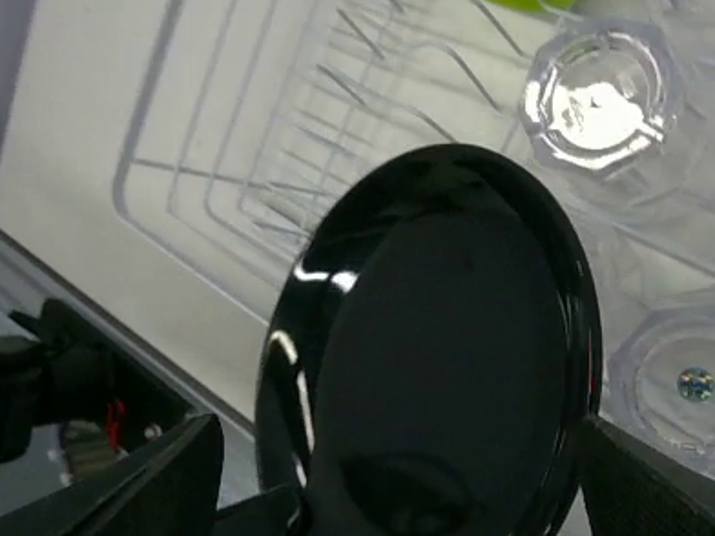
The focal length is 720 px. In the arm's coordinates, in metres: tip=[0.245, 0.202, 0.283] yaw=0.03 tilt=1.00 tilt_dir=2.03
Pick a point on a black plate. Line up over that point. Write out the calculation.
Black plate: at (433, 358)
Where the gripper would land: (513, 378)
Offset right in the picture: about -0.034 m
Offset up in the picture: about 0.004 m
Picture right, in the arm's axes = (cos(yaw), sin(yaw)) = (cos(0.03), sin(0.03)) = (1.000, 0.030)
Picture up, in the arm's axes = (-sin(yaw), cos(yaw)) = (-0.030, 1.000)
Move = offset right * picture right + offset up * picture up = -0.034 * (1.000, 0.030) + 0.004 * (-0.030, 1.000) = (-0.034, 0.003) m
Target = tip + move = (0.245, 0.202) + (-0.034, 0.003) = (0.211, 0.205) m
Distance to move = sqrt((-0.034)^2 + 0.003^2) = 0.034 m
Lined up before moving (within 0.02 m)? 0.034 >= 0.02, so no
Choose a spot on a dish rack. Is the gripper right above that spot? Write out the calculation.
Dish rack: at (376, 62)
Where the gripper would land: (513, 378)
Offset right in the picture: about -0.190 m
Offset up in the picture: about 0.181 m
Picture right, in the arm's axes = (cos(yaw), sin(yaw)) = (cos(0.03), sin(0.03)) = (1.000, 0.030)
Picture up, in the arm's axes = (-sin(yaw), cos(yaw)) = (-0.030, 1.000)
Move = offset right * picture right + offset up * picture up = -0.190 * (1.000, 0.030) + 0.181 * (-0.030, 1.000) = (-0.195, 0.175) m
Target = tip + move = (0.245, 0.202) + (-0.195, 0.175) = (0.050, 0.377) m
Distance to move = sqrt((-0.195)^2 + 0.175^2) = 0.262 m
Lined up (within 0.02 m)? 0.262 >= 0.02, so no
